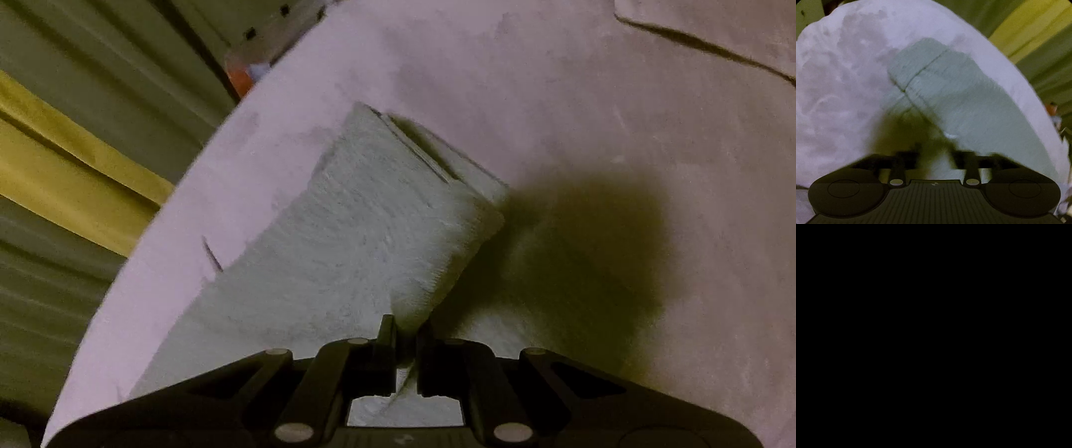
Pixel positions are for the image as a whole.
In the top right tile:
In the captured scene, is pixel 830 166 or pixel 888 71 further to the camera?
pixel 888 71

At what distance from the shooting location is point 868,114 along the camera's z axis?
0.20 m

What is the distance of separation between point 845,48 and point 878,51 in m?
0.08

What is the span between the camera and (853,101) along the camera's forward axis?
0.19m

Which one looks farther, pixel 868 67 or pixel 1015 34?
pixel 1015 34

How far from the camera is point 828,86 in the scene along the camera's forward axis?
17.4 centimetres

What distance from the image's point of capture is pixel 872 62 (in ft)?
0.70

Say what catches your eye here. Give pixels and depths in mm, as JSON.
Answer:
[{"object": "pants", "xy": [951, 95], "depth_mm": 242}]

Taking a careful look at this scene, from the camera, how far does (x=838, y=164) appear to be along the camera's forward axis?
15.9 centimetres

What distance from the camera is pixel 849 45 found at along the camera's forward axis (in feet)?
0.65

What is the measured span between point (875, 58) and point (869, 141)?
158 millimetres

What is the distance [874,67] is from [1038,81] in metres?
1.33

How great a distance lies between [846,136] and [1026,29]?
1135 millimetres

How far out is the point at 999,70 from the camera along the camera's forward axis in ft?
1.09

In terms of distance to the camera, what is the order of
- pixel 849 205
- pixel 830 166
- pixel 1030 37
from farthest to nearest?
1. pixel 1030 37
2. pixel 830 166
3. pixel 849 205

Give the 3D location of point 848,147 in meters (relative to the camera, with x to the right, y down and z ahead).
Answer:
(-0.143, 0.052, 0.174)

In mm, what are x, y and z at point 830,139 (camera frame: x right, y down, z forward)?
(-178, 40, 164)

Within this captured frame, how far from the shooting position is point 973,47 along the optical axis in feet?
1.00
